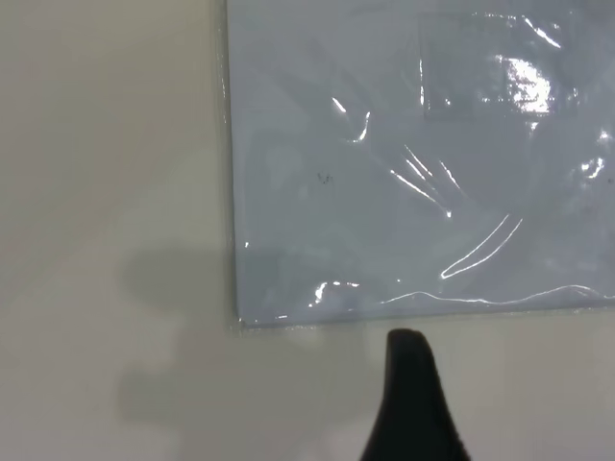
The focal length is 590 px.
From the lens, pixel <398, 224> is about 13 inches away.
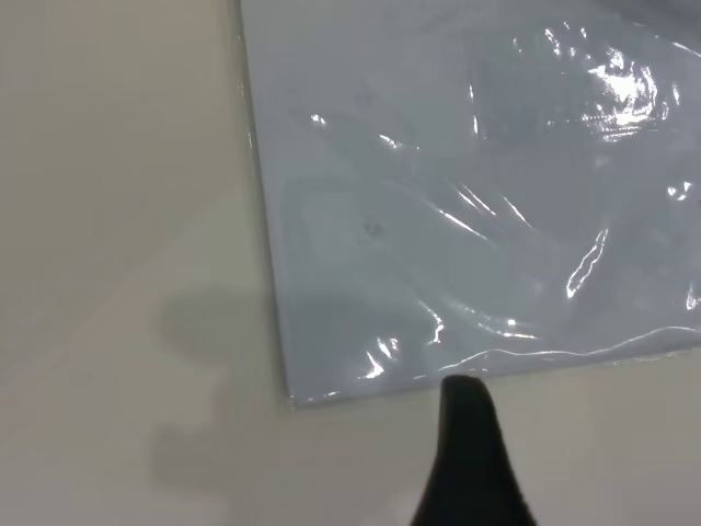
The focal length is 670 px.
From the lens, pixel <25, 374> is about 12 inches away.
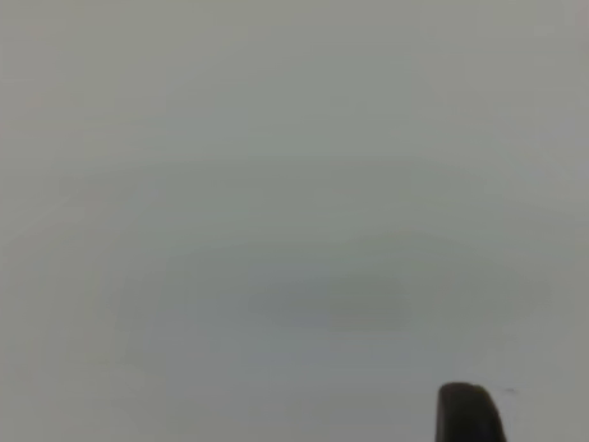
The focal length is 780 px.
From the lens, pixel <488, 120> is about 21 inches away.
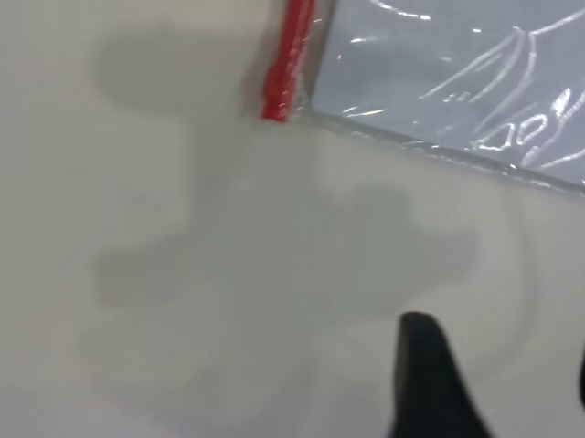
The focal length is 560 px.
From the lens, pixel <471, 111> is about 9 inches away.
